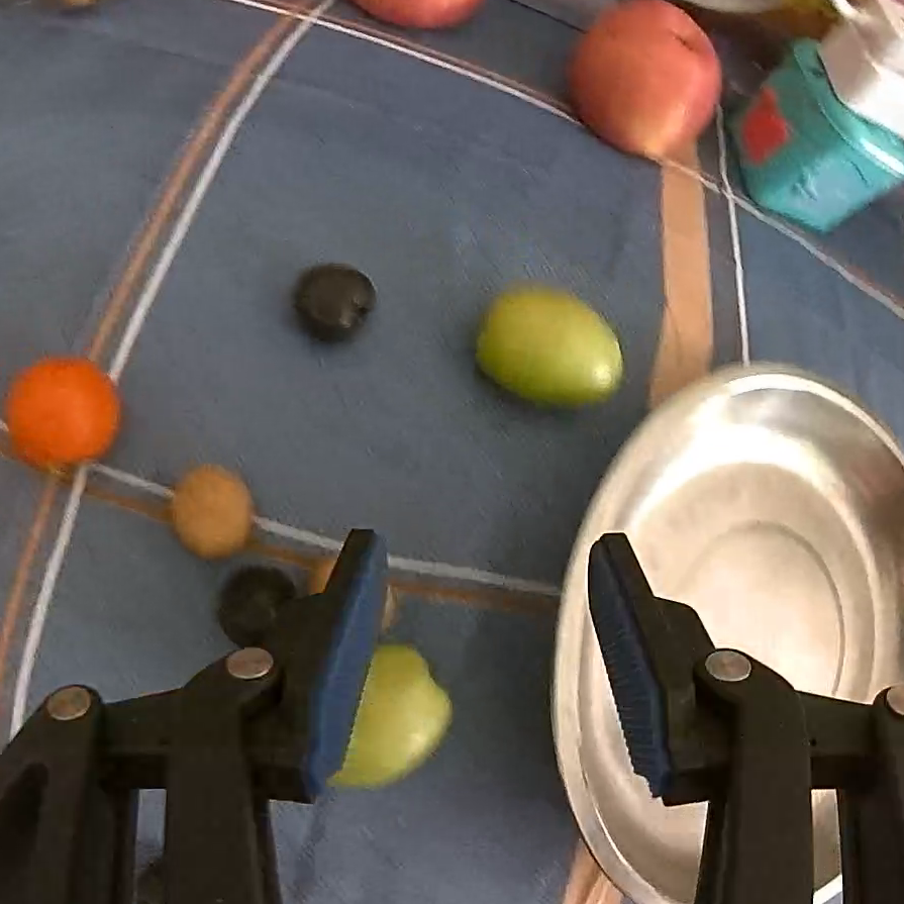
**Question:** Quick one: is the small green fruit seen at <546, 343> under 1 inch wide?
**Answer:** no

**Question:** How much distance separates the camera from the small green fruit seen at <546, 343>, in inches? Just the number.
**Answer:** 8.0

